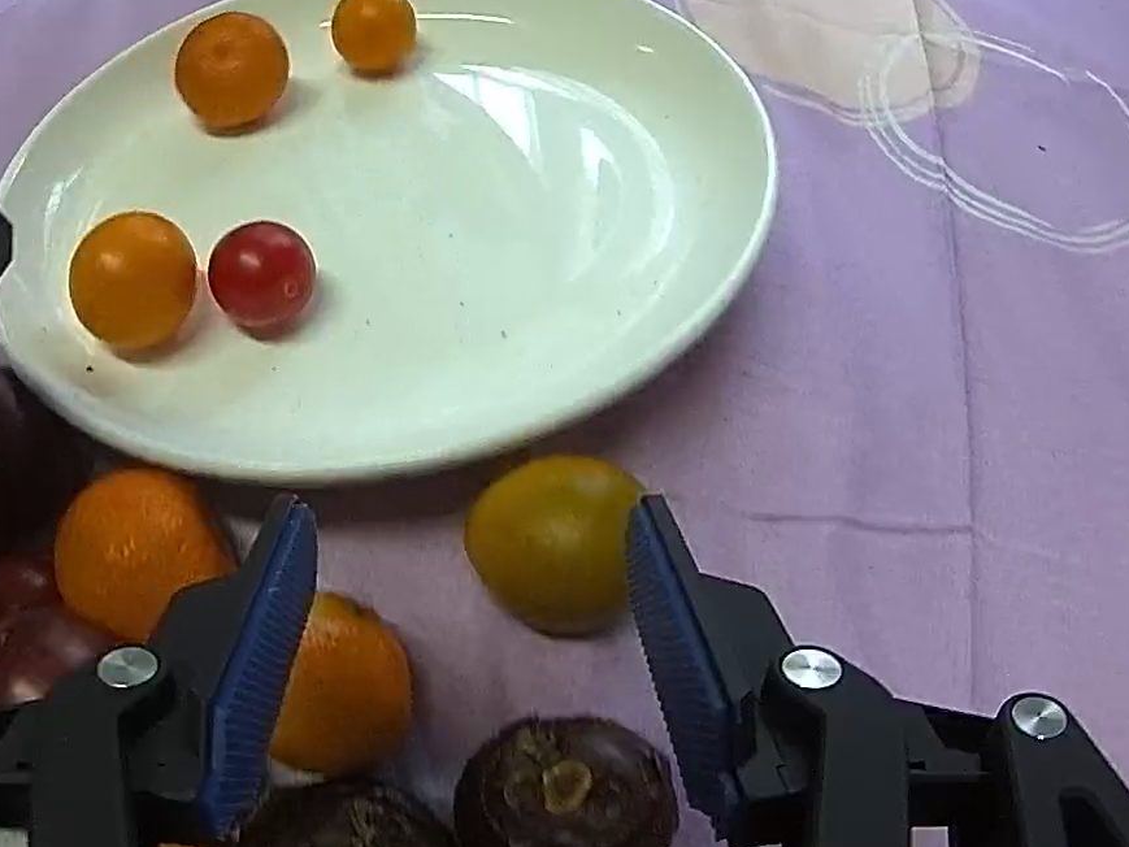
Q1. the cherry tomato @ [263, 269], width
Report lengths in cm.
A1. Somewhere near 3.0 centimeters.

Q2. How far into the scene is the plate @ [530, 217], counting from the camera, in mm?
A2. Its depth is about 249 millimeters.

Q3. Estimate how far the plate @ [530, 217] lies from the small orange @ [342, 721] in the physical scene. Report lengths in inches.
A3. Best guess: 6.4 inches.

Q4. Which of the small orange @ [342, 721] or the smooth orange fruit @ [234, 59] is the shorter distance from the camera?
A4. That would be the small orange.

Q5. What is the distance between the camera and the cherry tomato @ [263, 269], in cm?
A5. Close to 20.7 centimeters.

